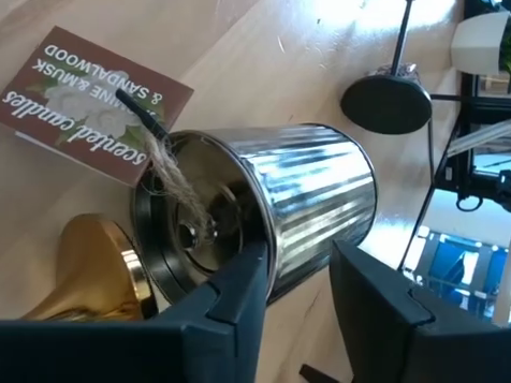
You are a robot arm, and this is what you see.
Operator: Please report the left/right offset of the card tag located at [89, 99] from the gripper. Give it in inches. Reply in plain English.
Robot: To be in line with the card tag located at [89, 99], the fingertips should slide 2.6 inches to the left.
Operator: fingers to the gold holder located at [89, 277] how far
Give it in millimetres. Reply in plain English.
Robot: Right now, the gold holder located at [89, 277] is 62 millimetres from the gripper tips.
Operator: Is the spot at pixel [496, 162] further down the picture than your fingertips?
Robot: No.
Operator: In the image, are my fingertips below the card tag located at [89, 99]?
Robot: Yes.
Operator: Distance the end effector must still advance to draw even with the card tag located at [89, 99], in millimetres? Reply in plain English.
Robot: In the pointing direction, the distance still to close between the jaws and the card tag located at [89, 99] is 17 millimetres.
